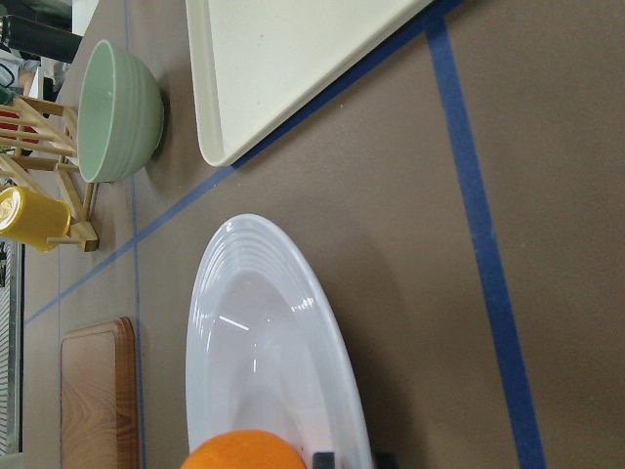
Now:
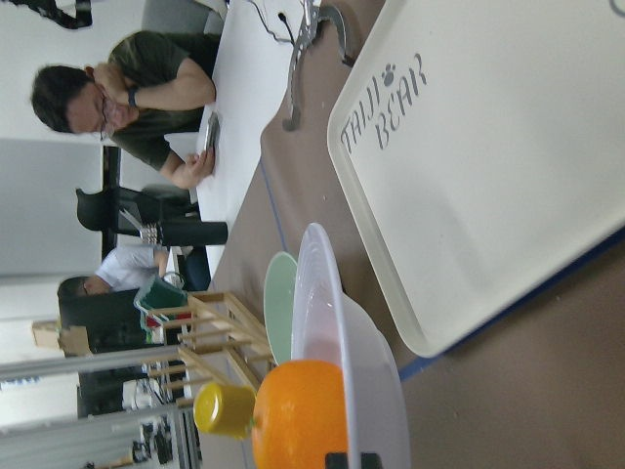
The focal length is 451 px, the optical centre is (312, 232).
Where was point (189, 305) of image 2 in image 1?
[15, 105]
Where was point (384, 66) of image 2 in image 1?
out of view
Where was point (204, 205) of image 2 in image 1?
[76, 18]
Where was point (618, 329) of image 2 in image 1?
[379, 135]
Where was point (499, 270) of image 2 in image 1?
[301, 72]
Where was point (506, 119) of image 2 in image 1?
out of view
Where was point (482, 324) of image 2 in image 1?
[274, 134]
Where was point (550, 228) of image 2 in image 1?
[354, 22]
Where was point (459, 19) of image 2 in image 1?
out of view
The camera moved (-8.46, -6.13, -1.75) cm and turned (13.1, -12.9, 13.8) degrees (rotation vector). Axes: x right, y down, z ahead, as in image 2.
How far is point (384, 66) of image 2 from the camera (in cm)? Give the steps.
Same point in image 1: out of view, so can't triangulate
Estimated depth ≈ 41.0 cm
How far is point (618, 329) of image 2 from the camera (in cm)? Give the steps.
Same point in image 1: (379, 135)
Lens distortion: small
Without the rotation = (379, 135) rotated by (-13.1, 12.9, -13.8) degrees = (470, 211)
Parallax in x = 470 - 618 = -148 px
Pixels from centre = 470 - 312 = 158 px
Depth = (focal length · move right - pixels from centre · move ahead) / parallax = (451 · (-8.46) - 158 · (-1.75)) / (-148) = (-3815.46 - (-276.5)) / (-148) = -3538.96 / (-148) = 23.9 cm
